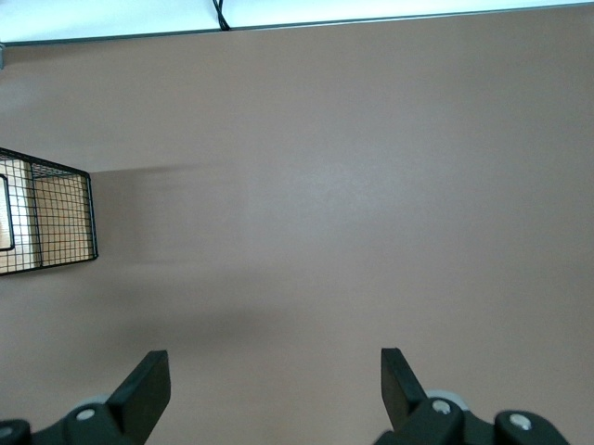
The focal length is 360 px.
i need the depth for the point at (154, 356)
14.1 cm

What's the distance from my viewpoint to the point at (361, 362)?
65.7 cm

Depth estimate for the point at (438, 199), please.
65.6 cm

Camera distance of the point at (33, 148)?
64.2 cm

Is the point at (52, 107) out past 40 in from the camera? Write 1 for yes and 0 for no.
0

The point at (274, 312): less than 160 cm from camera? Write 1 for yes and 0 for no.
1

